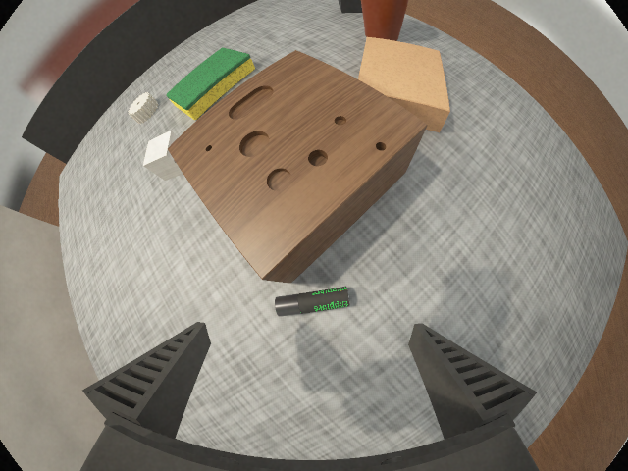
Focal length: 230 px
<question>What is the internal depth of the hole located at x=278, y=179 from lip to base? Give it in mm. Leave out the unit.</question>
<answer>3</answer>
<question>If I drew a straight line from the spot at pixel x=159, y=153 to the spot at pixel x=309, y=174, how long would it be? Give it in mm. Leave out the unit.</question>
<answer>156</answer>
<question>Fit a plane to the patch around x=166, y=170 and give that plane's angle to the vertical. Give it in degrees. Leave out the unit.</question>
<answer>0</answer>
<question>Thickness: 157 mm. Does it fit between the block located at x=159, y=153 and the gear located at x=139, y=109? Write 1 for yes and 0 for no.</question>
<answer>0</answer>
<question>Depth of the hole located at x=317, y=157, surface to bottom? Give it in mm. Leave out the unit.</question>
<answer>7</answer>
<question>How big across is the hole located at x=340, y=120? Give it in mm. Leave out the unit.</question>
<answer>7</answer>
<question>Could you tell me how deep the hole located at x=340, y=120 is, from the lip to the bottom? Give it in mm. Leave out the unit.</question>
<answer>3</answer>
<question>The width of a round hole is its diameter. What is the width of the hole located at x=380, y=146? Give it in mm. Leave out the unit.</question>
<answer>6</answer>
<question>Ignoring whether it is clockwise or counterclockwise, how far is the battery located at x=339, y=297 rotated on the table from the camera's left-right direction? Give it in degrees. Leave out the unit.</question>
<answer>9</answer>
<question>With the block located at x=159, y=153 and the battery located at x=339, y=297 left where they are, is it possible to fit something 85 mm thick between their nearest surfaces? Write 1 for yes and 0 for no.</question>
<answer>1</answer>
